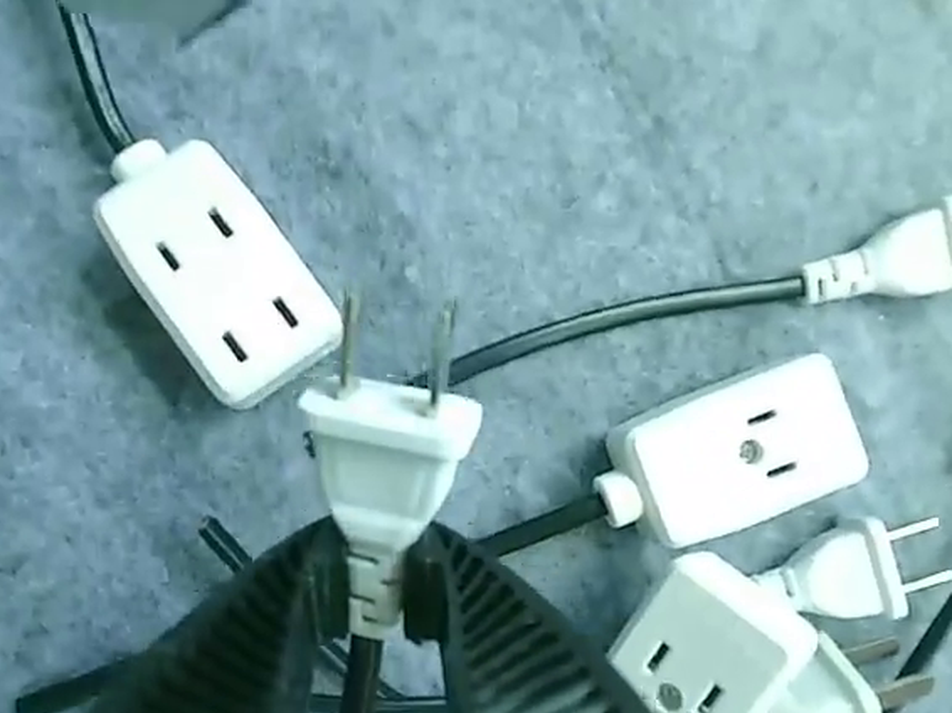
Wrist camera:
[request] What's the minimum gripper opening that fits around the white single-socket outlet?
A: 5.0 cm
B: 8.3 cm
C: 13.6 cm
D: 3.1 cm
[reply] D
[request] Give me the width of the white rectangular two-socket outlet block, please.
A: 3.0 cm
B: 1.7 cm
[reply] A
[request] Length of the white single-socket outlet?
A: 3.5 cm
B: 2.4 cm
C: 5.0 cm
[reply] C
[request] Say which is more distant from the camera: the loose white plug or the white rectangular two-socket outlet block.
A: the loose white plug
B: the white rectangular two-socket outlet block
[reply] A
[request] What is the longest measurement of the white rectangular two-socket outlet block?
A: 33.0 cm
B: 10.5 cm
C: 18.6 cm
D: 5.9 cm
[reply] D
